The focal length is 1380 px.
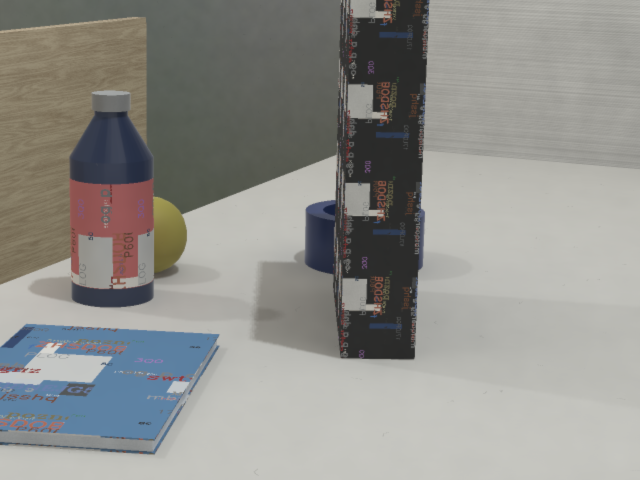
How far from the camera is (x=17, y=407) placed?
2.717 feet

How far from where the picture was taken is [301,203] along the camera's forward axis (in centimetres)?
150.0

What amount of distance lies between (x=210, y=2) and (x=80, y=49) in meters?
1.914

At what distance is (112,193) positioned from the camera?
106.0 cm

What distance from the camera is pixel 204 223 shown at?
138.9 cm

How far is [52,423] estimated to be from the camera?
2.636 feet

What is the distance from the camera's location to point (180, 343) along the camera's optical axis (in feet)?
3.154

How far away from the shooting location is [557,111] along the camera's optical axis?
1794mm

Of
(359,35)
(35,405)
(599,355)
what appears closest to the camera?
(35,405)

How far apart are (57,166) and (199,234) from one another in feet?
1.837

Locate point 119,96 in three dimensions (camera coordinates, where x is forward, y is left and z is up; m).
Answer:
(1.063, 0.155, 0.111)

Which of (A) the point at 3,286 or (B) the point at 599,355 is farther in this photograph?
(A) the point at 3,286

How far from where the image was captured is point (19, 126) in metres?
1.748

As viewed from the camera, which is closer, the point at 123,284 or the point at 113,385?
the point at 113,385

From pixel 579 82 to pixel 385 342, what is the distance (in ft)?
2.963

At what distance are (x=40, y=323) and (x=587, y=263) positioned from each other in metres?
0.510

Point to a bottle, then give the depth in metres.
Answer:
(111,209), 1.062 metres

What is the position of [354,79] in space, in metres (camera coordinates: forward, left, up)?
(0.923, -0.023, 0.108)
